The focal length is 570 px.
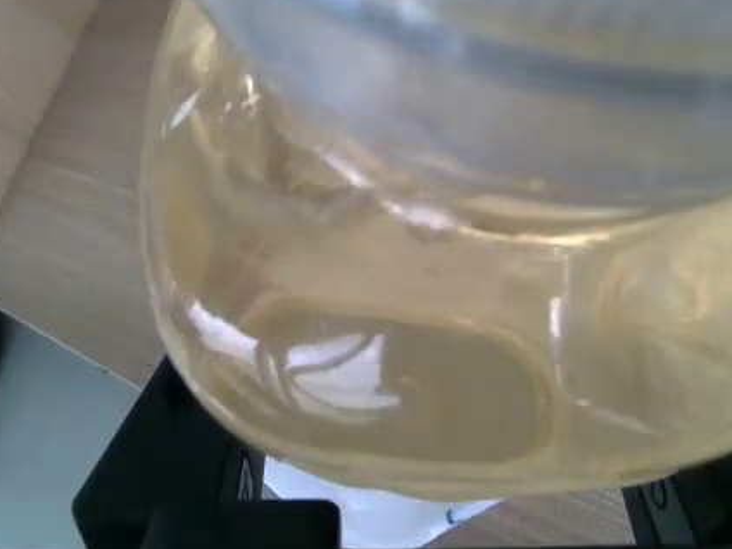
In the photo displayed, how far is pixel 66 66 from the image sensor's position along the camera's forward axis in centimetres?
53.5

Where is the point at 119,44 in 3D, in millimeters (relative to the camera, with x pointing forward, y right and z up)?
(564, -249, 234)

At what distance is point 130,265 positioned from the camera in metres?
0.453

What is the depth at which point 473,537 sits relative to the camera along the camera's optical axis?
275 mm

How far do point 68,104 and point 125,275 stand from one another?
8.46 inches

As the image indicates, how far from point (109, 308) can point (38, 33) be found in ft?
0.888

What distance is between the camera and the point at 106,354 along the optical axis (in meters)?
0.432

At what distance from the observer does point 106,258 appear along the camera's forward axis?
1.542ft

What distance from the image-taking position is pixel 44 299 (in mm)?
490

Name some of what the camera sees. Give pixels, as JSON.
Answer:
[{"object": "bottle", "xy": [513, 296]}]

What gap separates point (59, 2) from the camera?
51.2 centimetres

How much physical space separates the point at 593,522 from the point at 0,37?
22.73 inches

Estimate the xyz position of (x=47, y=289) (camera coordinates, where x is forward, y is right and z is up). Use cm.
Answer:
(49.1, -27.7, -1.3)

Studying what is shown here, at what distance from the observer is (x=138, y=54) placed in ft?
1.794
